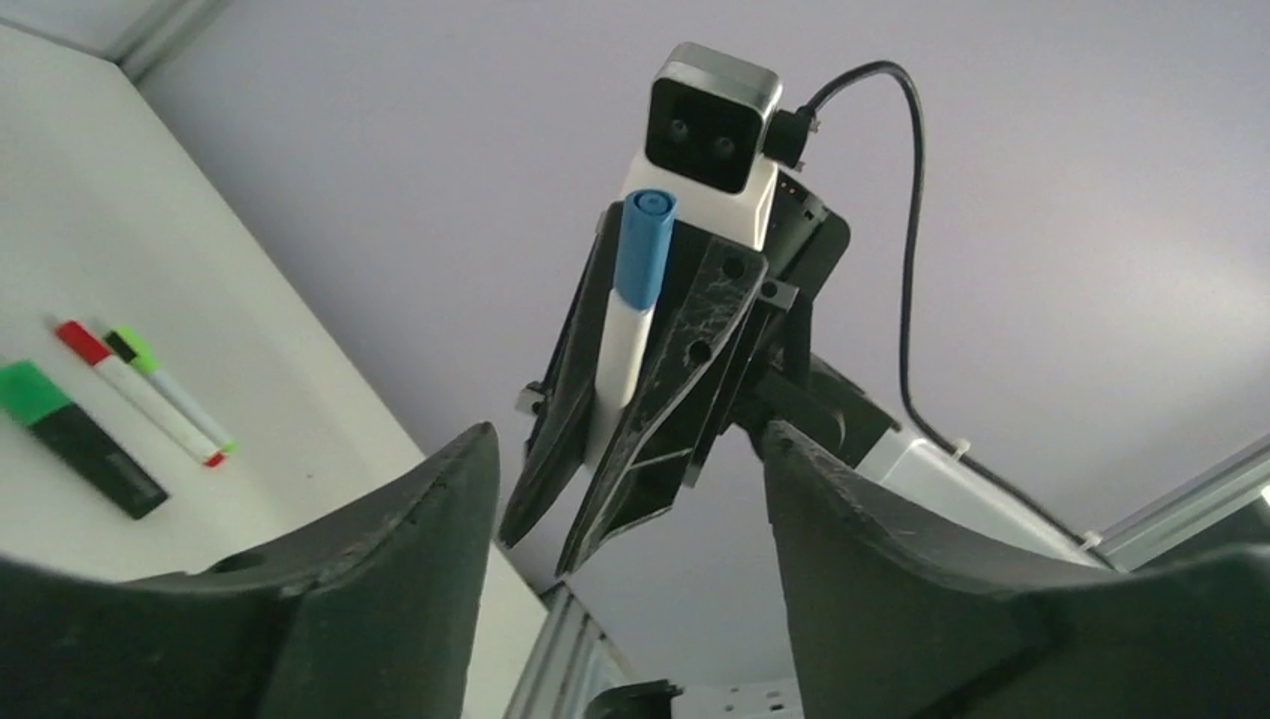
Any idea how wide the small blue pen cap at (650, 202) is in centimeters?
Answer:
1.2
How far is the red cap at (77, 337) to the small blue pen cap at (650, 202) in centimeters?
Answer:
42.7
Check which of the small blue pen cap at (650, 202) and the red cap at (77, 337) is farther from the camera.
Answer:
red cap
I need the length of the small blue pen cap at (650, 202). [centimeters]
Answer:
3.1
